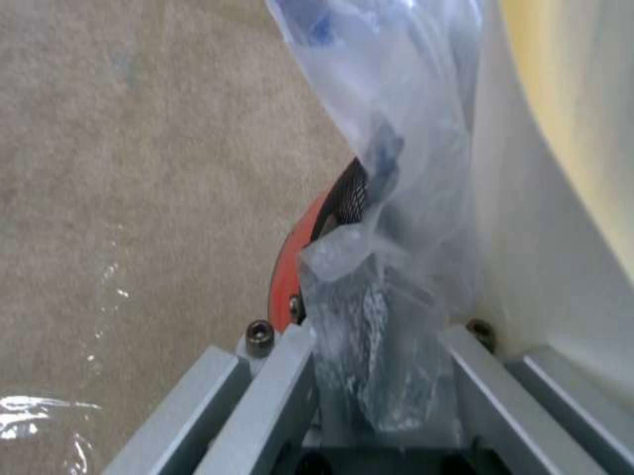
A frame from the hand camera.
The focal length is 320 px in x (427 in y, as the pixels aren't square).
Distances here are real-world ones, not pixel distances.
Please estimate how far point (87, 269) lies from point (18, 192). -> 4.8 inches.
What's the depth of point (55, 262) in this frame? -> 16.1 inches.
How far does the camera sit from point (18, 192)? -> 16.7 inches.
Tell me by how much point (269, 67) is farther from the camera than point (87, 269). -> 10.3 inches.
How far does the camera sit from point (191, 127)? -> 21.7 inches.
Checking: how far is point (269, 67) from point (80, 380)? -> 20.8 inches.
Find the distance between point (16, 384) and the camera. -> 13.8 inches.
